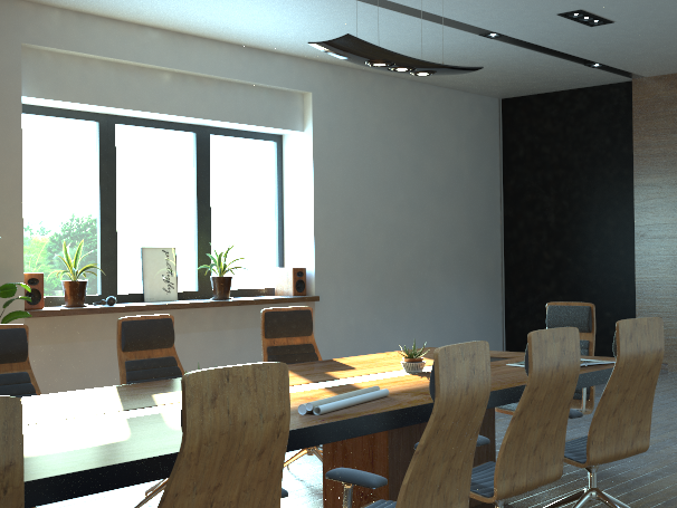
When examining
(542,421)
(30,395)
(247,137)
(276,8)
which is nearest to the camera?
(542,421)

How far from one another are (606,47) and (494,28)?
159 cm

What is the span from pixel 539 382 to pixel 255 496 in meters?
1.54

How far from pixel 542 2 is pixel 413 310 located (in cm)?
488

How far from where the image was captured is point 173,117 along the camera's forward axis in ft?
33.4

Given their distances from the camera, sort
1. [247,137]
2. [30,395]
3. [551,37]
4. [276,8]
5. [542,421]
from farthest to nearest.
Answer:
[247,137] → [551,37] → [276,8] → [30,395] → [542,421]

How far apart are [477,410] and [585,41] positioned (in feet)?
24.2

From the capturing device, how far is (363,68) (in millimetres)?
11723

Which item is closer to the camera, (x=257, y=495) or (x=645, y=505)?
(x=257, y=495)

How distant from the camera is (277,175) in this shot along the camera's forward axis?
453 inches

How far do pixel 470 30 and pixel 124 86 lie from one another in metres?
3.40

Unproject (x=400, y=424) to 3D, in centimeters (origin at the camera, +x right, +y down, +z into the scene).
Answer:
(27, 73, 423)

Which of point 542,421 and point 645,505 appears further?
point 645,505

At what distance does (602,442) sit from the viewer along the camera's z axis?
4.89 metres

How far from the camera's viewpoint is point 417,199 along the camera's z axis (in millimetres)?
12550

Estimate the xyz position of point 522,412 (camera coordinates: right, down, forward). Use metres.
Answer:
(0.79, 0.68, 4.19)

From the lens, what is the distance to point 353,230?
11690mm

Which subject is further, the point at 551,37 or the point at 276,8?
the point at 551,37

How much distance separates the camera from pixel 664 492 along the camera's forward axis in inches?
230

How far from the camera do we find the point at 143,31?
31.6ft

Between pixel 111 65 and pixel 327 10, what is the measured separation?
7.03 feet

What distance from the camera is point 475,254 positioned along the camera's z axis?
13.4 metres

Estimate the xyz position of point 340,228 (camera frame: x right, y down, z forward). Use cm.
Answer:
(3, -30, 1154)
